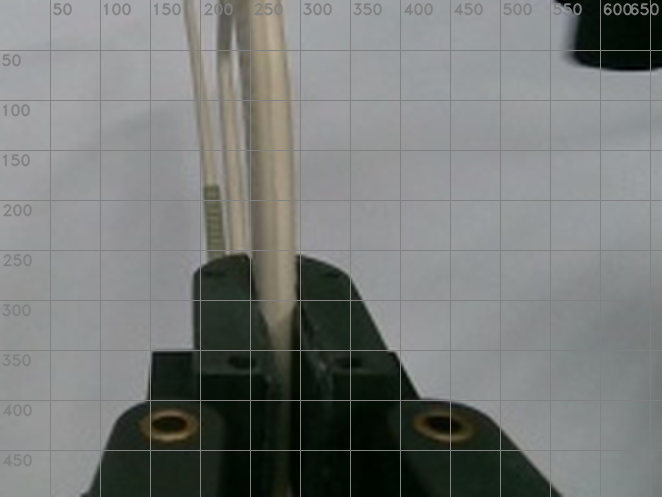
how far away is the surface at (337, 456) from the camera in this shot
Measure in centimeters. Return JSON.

{"answer_cm": 8.1}

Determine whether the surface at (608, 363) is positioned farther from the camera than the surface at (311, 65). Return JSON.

{"answer": false}

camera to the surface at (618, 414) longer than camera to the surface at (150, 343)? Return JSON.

{"answer": true}

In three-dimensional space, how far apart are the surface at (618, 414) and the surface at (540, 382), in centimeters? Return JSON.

{"answer_cm": 3.1}

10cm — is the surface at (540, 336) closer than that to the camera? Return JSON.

{"answer": false}

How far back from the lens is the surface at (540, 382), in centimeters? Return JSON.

{"answer_cm": 29.4}

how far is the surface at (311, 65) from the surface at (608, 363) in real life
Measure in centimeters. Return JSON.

{"answer_cm": 22.0}

